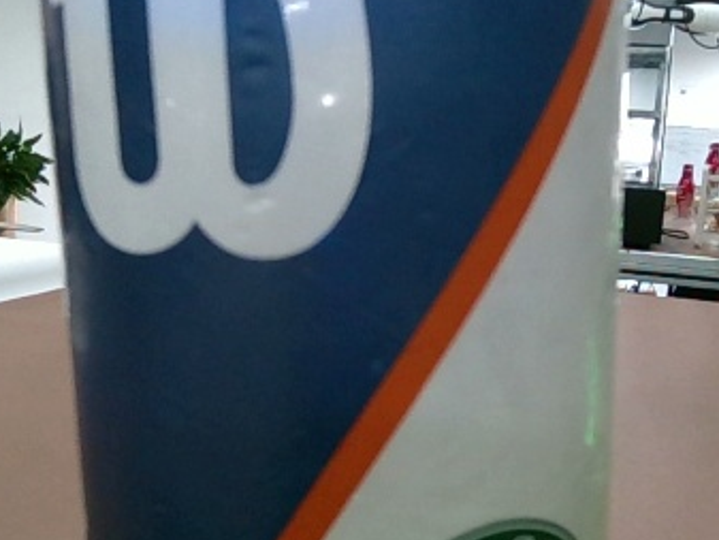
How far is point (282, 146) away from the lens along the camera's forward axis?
72 millimetres

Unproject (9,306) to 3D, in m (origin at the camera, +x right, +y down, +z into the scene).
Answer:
(-0.343, 0.037, 0.838)

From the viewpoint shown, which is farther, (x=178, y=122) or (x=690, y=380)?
(x=690, y=380)

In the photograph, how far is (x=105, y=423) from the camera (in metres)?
0.084

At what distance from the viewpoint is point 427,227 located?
7.3cm

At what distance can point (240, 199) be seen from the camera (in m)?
0.073

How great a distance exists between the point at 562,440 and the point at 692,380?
645mm

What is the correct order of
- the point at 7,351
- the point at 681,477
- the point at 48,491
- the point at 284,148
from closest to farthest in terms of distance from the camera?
the point at 284,148 → the point at 48,491 → the point at 681,477 → the point at 7,351

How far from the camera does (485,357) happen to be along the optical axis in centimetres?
7.6

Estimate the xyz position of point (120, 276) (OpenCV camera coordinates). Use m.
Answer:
(-0.022, 0.001, 0.080)

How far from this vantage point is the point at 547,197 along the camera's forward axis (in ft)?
0.254

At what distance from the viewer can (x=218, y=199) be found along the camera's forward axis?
0.074 metres

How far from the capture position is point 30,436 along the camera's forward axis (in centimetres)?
48.4

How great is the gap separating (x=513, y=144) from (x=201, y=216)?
29 millimetres

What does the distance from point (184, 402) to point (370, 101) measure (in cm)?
3.2

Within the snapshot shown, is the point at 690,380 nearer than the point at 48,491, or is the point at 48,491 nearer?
the point at 48,491
